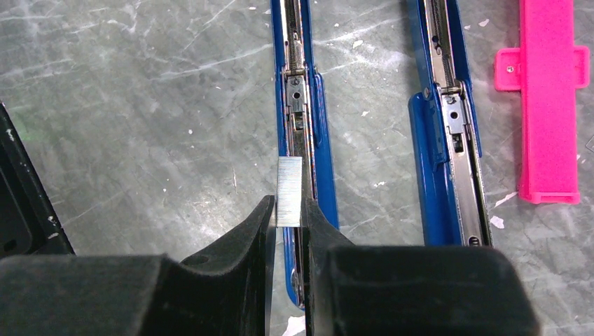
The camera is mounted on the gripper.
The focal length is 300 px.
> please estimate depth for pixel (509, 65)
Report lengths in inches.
I'd estimate 7.2 inches.
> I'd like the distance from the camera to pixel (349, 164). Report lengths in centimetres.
19.8 centimetres from the camera.
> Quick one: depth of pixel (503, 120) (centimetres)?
It's 19.0 centimetres away.
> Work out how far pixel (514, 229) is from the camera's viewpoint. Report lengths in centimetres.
Depth: 18.3 centimetres.
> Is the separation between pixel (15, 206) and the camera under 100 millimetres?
no
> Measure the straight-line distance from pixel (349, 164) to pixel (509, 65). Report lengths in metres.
That's roughly 0.115 metres.
